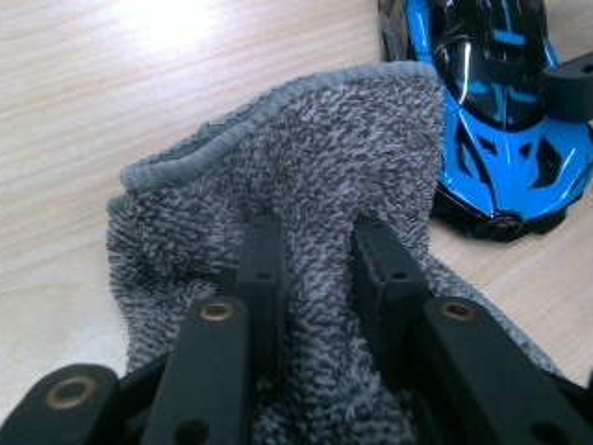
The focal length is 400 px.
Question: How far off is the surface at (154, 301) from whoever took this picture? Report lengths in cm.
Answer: roughly 9.2 cm

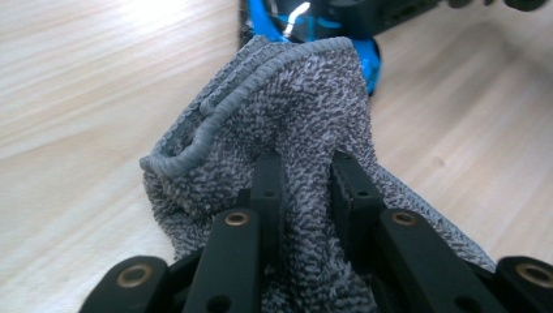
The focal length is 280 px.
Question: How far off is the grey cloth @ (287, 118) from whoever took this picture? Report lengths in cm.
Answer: roughly 9.2 cm

